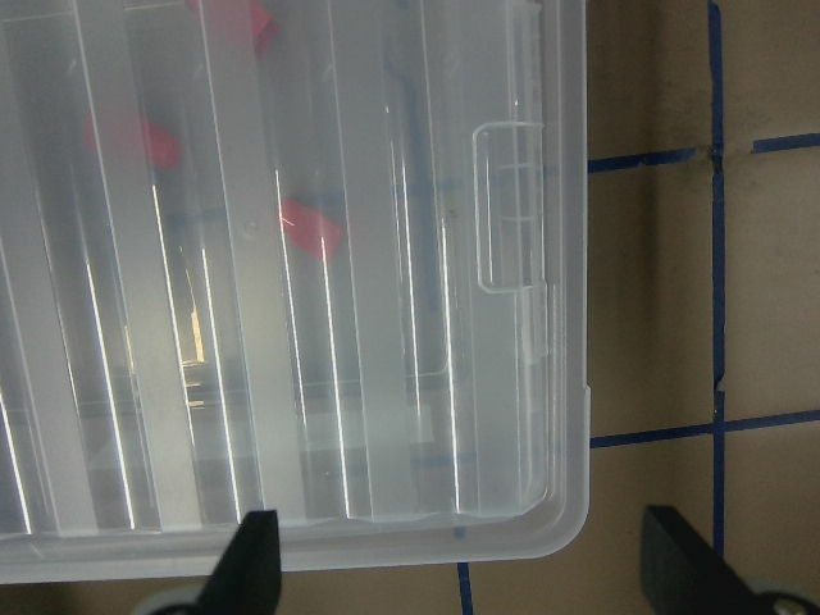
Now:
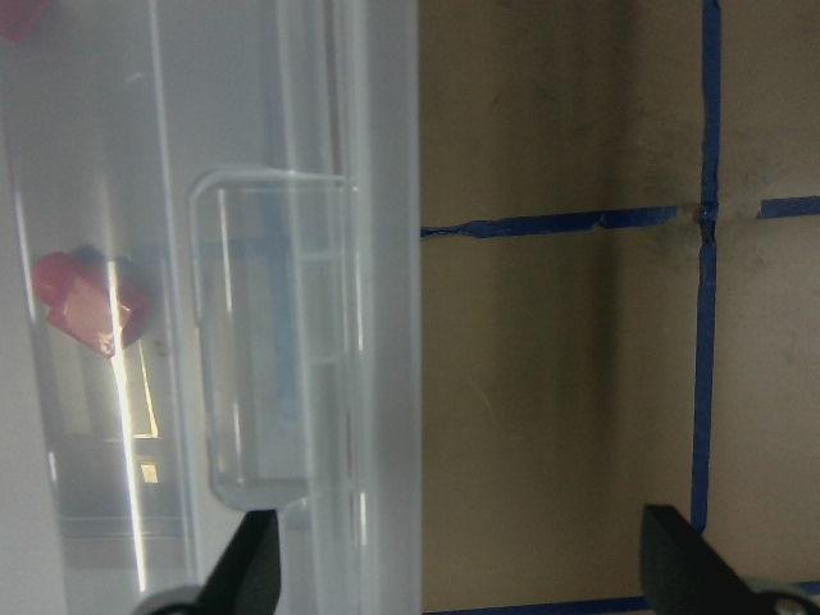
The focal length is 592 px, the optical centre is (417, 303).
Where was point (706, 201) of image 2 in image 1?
[715, 143]
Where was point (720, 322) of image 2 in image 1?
[728, 227]
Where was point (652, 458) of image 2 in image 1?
[685, 325]
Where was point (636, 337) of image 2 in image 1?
[670, 240]
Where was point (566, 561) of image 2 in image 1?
[627, 403]
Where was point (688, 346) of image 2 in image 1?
[707, 245]
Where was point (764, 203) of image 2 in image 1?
[755, 142]
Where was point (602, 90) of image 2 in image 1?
[642, 71]
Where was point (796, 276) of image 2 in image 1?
[779, 192]
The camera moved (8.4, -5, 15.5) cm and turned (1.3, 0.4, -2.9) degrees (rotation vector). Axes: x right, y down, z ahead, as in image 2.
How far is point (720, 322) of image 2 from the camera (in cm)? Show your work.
In image 1: (728, 227)
Lens distortion: small
With the camera's turn undone = (728, 227) rotated by (-1.3, -0.4, 2.9) degrees = (725, 256)
Shift in y = 256 - 322 = -66 px
Pixels from centre = 256 - 303 = -47 px
Depth = (focal length * move down - pixels from centre * move ahead) / shift = (592 * (-5) - (-47) * 15.5) / (-66) = (-2960 - (-728.5)) / (-66) = -2231.5 / (-66) = 33.8 cm
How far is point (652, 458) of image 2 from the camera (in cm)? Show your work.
In image 1: (685, 325)
Lens distortion: small
With the camera's turn undone = (685, 325) rotated by (-1.3, -0.4, 2.9) degrees = (679, 352)
Shift in y = 352 - 458 = -106 px
Pixels from centre = 352 - 303 = 49 px
Depth = (focal length * move down - pixels from centre * move ahead) / shift = (592 * (-5) - 49 * 15.5) / (-106) = (-2960 - 759.5) / (-106) = -3719.5 / (-106) = 35.1 cm
